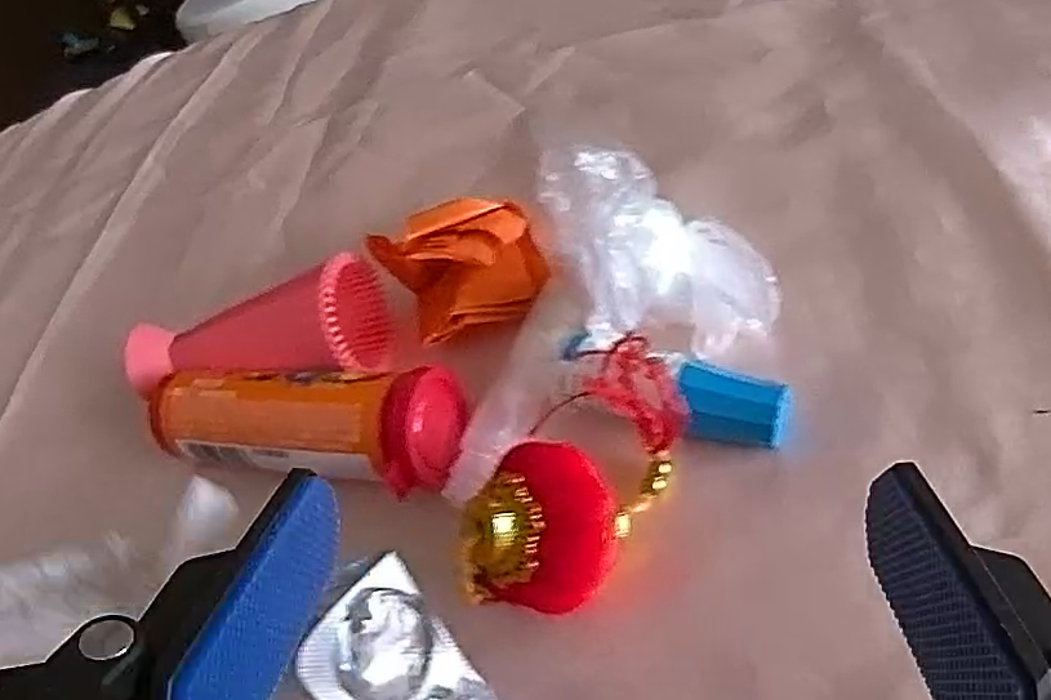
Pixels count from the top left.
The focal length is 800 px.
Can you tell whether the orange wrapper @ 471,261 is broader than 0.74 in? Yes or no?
Yes
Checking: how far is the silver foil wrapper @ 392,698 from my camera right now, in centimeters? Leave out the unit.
13.4
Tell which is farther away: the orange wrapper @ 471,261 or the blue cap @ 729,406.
orange wrapper
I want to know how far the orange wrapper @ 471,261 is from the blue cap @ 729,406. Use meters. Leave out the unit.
0.085
